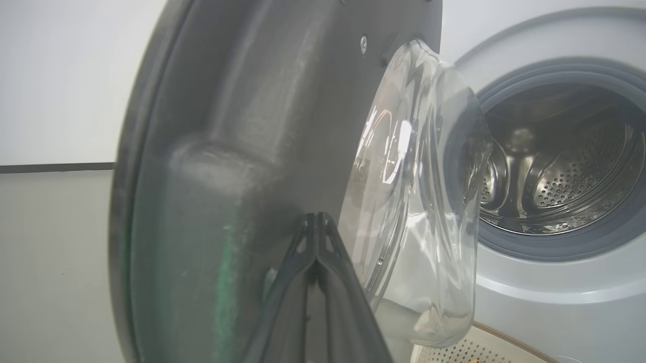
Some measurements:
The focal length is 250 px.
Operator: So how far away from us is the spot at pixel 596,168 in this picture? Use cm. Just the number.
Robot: 35.9
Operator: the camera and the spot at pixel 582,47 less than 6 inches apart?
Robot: no
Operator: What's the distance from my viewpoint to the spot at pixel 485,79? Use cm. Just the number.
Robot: 36.3
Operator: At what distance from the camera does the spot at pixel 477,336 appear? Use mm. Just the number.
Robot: 468
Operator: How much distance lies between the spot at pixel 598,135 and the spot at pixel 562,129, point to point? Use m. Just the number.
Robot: 0.045
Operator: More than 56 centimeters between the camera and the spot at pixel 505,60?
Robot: no
